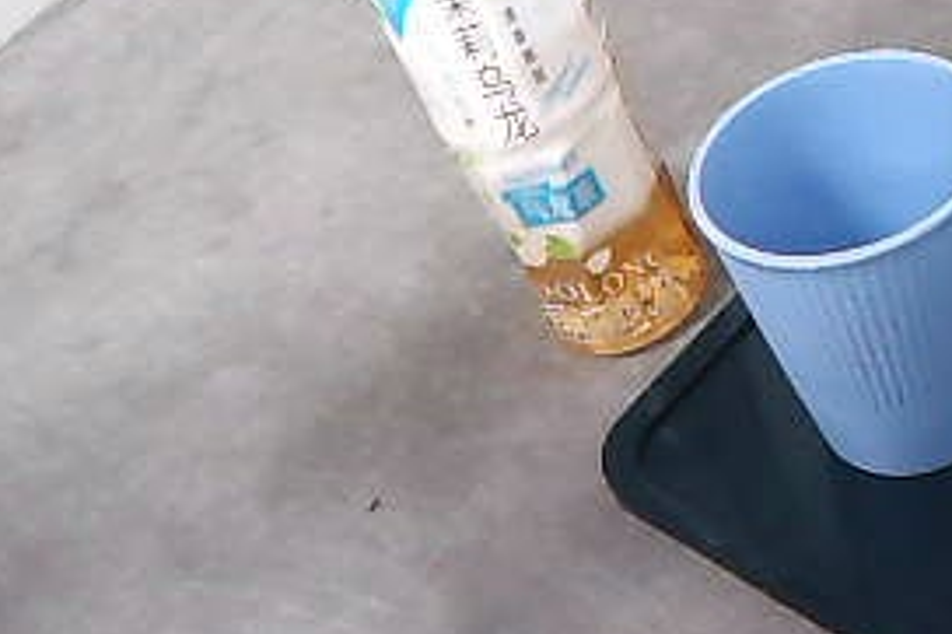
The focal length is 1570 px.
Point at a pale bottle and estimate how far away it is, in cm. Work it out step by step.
Location: (509, 68)
Opposite edges: (414, 93), (594, 16)
Size in pixels = √((594 − 414)² + (93 − 16)²) = 196 px
Actual size ≈ 5.8 cm
Depth = focal length × actual size ÷ size in pixels = 1570 × 5.8 ÷ 196 = 46.5 cm
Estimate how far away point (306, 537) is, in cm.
54.8
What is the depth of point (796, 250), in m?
0.463
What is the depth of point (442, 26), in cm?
44.3
